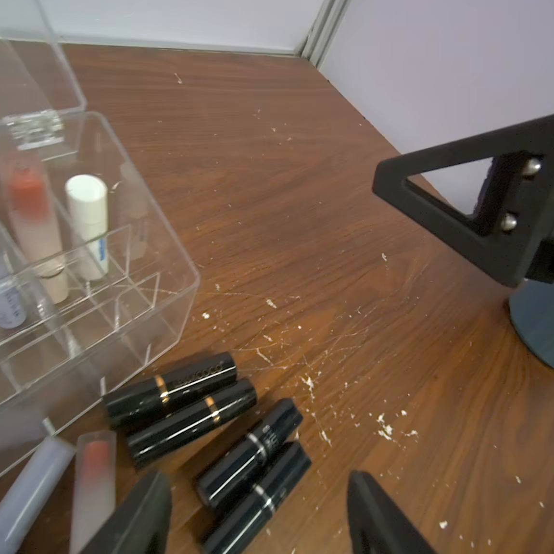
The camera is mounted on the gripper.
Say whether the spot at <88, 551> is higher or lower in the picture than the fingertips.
lower
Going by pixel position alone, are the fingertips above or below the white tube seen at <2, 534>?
above
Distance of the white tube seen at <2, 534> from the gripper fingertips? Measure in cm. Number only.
12.3
